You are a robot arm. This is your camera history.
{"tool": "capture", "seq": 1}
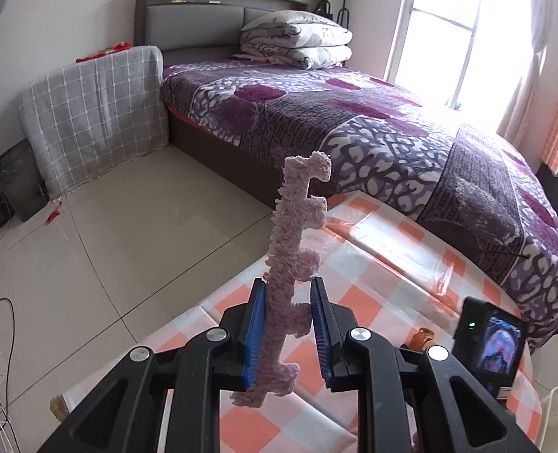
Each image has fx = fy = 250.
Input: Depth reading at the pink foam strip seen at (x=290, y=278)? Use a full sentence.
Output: The pink foam strip seen at (x=290, y=278) sits 11.5 cm from the camera.
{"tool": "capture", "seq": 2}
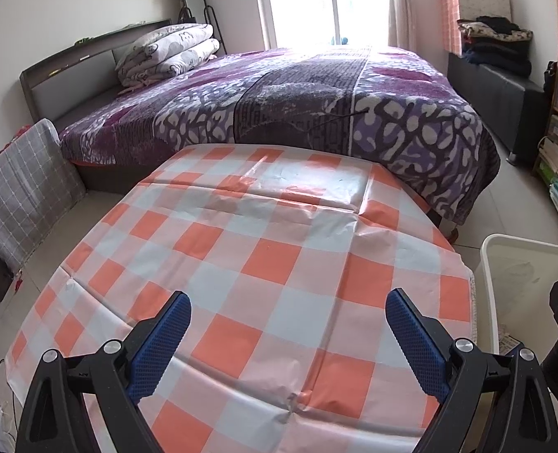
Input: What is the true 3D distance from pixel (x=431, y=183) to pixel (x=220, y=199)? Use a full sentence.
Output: Between pixel (x=431, y=183) and pixel (x=220, y=199), the distance is 39.4 cm.
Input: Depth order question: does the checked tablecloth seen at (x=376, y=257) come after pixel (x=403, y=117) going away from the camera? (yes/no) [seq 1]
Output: No.
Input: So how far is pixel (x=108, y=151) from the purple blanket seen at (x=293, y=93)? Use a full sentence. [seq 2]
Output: Taking depth into account, pixel (x=108, y=151) and the purple blanket seen at (x=293, y=93) are 73.9 cm apart.
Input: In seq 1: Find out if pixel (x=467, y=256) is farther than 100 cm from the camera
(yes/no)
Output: No.
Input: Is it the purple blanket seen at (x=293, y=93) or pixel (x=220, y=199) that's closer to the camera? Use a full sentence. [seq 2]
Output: The nearer to the camera, of the purple blanket seen at (x=293, y=93) and pixel (x=220, y=199), is pixel (x=220, y=199).
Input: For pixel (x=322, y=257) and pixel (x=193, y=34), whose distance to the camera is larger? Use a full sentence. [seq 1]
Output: When pixel (x=322, y=257) and pixel (x=193, y=34) are compared by camera distance, the farther is pixel (x=193, y=34).
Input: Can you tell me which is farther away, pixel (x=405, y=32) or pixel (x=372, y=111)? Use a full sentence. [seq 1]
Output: Between pixel (x=405, y=32) and pixel (x=372, y=111), the more distant from the lens is pixel (x=405, y=32).
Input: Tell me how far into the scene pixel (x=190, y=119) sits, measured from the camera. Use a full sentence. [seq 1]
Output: The camera is separated from pixel (x=190, y=119) by 90.1 cm.
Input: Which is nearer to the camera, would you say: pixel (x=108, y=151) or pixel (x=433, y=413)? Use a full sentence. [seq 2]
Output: Looking at pixel (x=108, y=151) and pixel (x=433, y=413), the camera sits closer to pixel (x=433, y=413).
